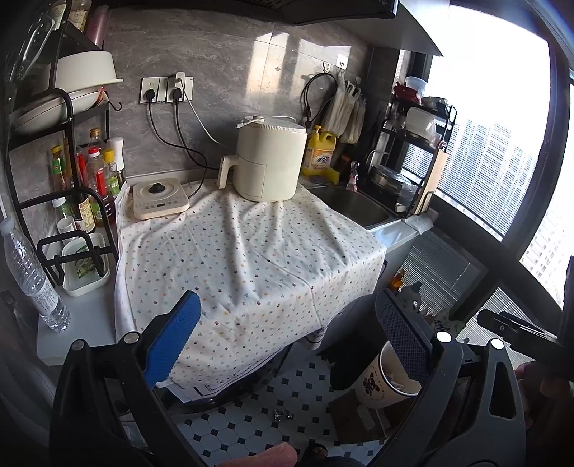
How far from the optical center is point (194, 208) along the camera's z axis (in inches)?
23.76

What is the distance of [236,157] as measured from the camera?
0.676 m

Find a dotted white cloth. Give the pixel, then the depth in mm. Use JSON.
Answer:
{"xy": [250, 251], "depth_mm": 512}

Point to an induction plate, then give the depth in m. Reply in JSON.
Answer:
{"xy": [159, 199], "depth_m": 0.571}

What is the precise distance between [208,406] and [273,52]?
1343mm

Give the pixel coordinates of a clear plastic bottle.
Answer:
(32, 276)

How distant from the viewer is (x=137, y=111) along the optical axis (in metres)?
0.505

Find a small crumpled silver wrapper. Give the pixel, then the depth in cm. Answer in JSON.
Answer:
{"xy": [282, 415], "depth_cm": 86.1}

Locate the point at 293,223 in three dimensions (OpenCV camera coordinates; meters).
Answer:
(0.020, -0.021, 0.654)

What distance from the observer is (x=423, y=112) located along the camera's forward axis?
69.9 centimetres

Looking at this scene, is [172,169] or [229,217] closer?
[229,217]

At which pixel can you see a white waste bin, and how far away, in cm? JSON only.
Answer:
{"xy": [373, 385], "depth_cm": 55.1}

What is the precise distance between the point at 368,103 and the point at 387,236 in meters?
0.722

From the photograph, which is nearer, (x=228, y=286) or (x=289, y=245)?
(x=228, y=286)

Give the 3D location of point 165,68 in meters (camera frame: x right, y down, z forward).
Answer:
(-0.378, -0.506, 0.473)

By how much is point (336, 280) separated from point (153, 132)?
0.721 metres

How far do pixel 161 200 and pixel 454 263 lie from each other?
1.290m

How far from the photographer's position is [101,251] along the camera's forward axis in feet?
1.045

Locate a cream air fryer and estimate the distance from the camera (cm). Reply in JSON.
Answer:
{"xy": [269, 157], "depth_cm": 62.8}

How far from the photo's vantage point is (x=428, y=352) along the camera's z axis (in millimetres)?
62

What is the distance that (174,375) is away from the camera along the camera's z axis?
32.1 cm

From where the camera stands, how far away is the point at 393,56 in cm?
75.4
